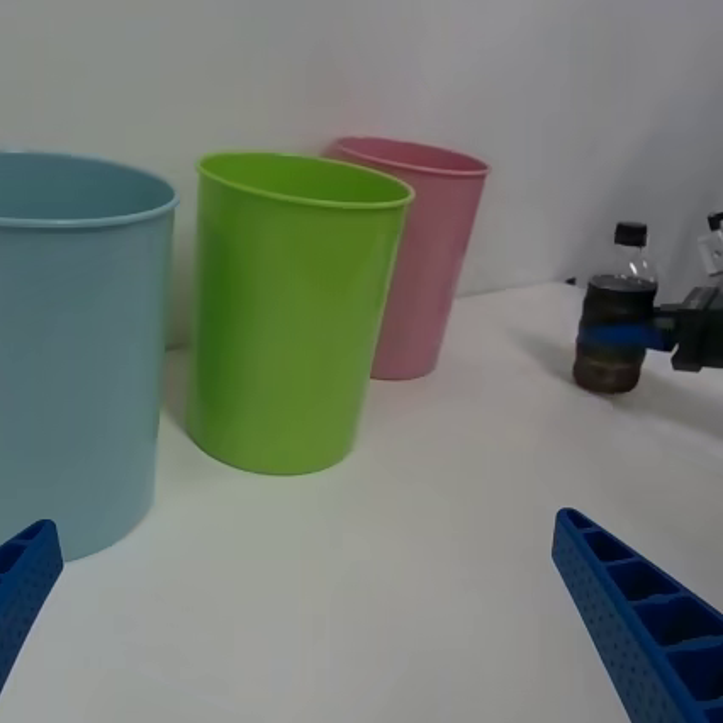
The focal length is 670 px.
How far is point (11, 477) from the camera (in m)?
0.348
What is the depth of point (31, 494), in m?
0.354
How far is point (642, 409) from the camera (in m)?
0.666
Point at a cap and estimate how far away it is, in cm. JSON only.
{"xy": [637, 235], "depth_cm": 67.2}
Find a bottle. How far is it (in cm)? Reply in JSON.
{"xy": [628, 284], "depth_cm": 66.2}
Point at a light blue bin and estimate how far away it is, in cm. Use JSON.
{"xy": [36, 321], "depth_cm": 31.5}
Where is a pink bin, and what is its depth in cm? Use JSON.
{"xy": [447, 194], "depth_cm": 58.2}
